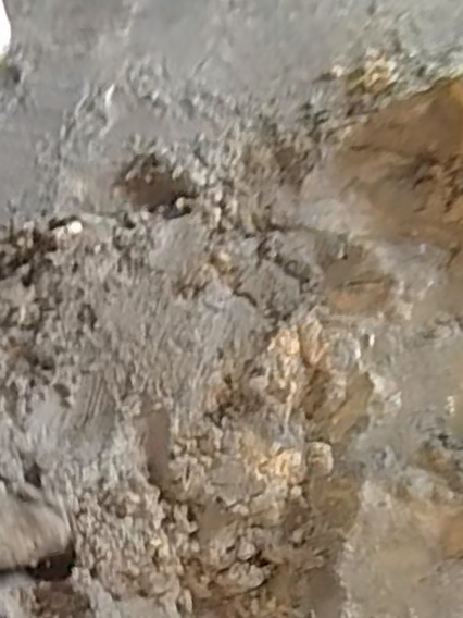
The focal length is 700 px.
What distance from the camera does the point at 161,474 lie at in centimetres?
112.3

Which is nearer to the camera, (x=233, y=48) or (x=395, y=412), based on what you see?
(x=395, y=412)

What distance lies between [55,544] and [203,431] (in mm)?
274

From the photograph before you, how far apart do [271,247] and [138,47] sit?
577mm

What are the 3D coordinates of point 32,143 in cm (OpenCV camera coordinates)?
(-37.6, -31.2, 147.4)

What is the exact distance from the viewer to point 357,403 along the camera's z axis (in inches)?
43.55

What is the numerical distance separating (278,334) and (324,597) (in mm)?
431

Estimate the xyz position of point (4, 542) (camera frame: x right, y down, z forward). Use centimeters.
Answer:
(-32.3, 34.2, 104.3)

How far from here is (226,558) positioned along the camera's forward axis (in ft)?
3.465

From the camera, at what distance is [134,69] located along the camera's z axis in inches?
60.26

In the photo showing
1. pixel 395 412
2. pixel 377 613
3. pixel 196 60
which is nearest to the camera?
pixel 377 613

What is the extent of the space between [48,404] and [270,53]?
81.9cm

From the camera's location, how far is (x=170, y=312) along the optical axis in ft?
4.035

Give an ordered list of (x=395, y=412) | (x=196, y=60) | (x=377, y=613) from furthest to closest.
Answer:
(x=196, y=60) > (x=395, y=412) > (x=377, y=613)

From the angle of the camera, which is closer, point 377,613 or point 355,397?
point 377,613

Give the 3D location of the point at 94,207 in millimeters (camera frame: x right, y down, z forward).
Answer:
(-248, -182, 1391)

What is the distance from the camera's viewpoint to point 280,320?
1.205 metres

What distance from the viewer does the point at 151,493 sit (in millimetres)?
1112

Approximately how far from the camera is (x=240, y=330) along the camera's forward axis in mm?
1220

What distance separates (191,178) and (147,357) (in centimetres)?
35.9

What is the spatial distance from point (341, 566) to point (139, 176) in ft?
2.695

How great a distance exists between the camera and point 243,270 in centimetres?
126.1
